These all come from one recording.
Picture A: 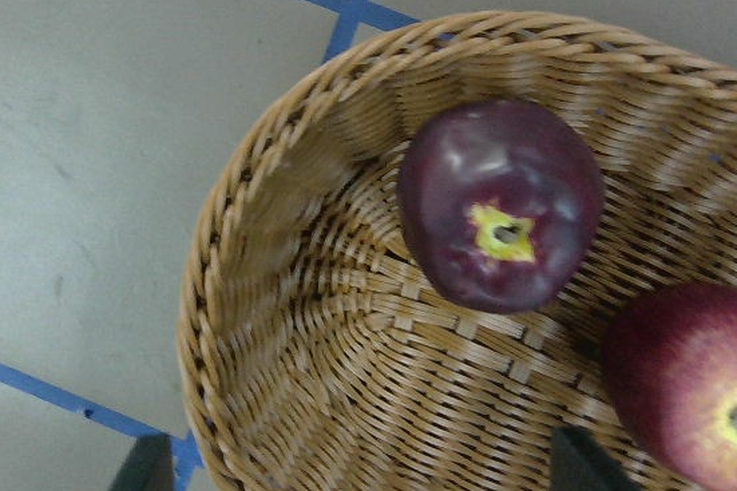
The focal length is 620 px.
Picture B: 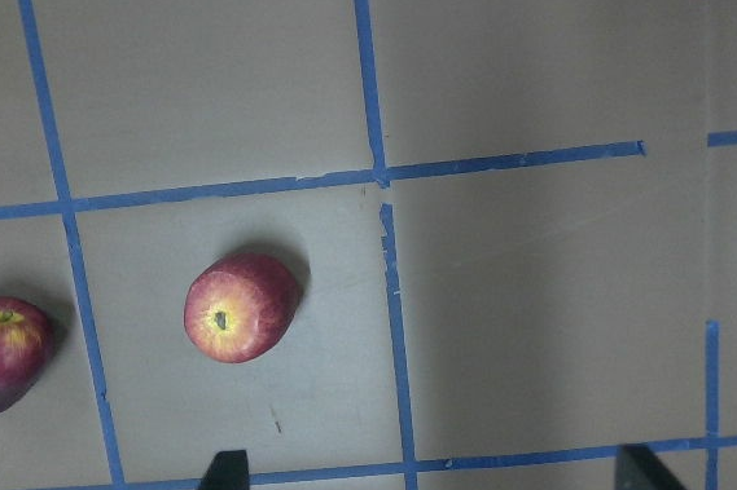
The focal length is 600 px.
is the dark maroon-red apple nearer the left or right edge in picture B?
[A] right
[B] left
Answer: [B] left
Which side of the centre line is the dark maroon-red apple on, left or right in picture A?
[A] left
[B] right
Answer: [B] right
